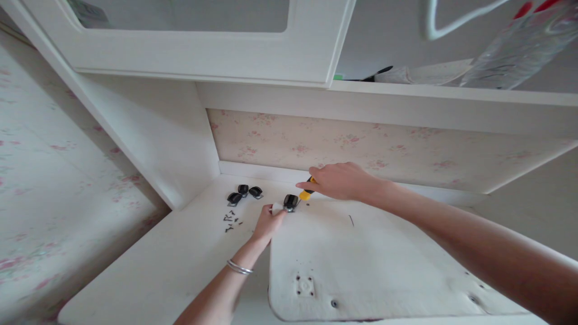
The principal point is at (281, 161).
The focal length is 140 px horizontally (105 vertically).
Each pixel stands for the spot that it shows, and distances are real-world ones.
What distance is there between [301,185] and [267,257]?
8.98 inches

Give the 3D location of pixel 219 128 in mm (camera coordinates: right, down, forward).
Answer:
(-260, -185, 590)

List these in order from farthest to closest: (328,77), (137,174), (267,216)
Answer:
(137,174), (267,216), (328,77)

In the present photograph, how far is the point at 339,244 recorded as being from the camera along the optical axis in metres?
0.34

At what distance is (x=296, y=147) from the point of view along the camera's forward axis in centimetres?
59.3

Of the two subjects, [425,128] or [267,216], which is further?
[425,128]

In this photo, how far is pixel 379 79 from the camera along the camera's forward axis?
26.8cm

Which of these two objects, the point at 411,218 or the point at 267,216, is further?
the point at 267,216

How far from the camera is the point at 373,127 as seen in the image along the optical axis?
19.28 inches

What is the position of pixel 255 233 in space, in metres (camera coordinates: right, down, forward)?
(-0.063, 0.229, 0.340)

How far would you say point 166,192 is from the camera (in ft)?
1.46

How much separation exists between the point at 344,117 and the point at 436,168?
49.9 cm

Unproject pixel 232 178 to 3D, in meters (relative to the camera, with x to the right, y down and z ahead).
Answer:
(-0.233, 0.107, 0.672)

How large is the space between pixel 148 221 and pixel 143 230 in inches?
1.45

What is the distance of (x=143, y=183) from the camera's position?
46.4 centimetres

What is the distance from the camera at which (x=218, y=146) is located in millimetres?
668

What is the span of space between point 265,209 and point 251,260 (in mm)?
151

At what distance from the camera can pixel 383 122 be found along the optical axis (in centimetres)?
47.1

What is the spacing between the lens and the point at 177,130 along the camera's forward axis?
41.5 centimetres

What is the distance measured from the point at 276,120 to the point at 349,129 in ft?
0.88

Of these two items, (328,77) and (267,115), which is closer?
(328,77)

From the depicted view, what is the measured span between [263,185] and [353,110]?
20.69 inches

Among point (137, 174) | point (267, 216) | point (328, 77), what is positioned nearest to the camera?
point (328, 77)
